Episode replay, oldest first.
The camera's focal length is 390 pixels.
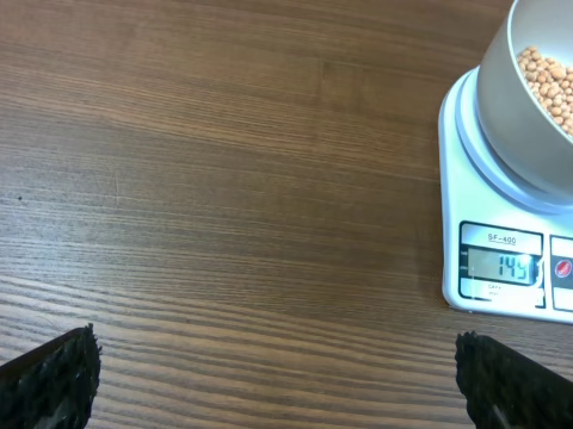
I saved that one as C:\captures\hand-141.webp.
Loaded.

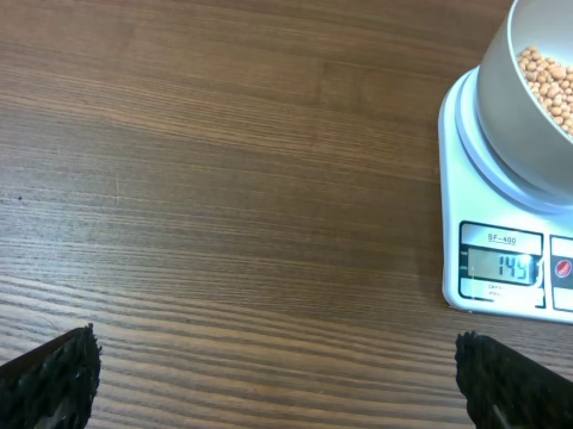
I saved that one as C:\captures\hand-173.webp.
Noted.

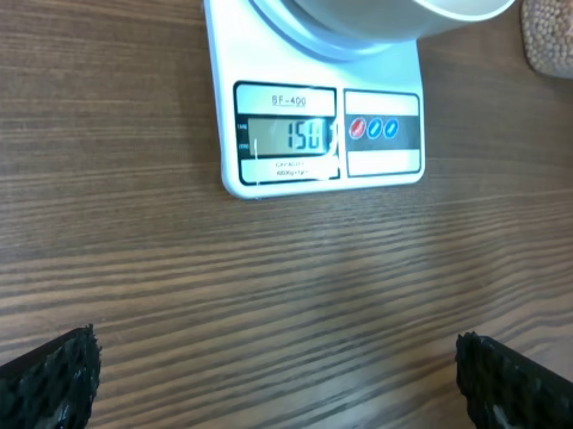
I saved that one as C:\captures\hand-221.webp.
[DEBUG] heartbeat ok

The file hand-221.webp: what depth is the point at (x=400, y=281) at approx. 27.9 centimeters
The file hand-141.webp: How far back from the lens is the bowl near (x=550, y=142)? approx. 22.1 centimeters
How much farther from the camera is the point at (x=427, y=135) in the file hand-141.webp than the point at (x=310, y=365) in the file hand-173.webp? 7.9 centimeters
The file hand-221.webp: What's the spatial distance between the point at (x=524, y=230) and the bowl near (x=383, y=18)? approx. 28.0 centimeters
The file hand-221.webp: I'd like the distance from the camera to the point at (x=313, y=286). approx. 24.3 centimeters
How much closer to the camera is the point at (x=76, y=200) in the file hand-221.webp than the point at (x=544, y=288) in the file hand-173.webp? 9.3 centimeters
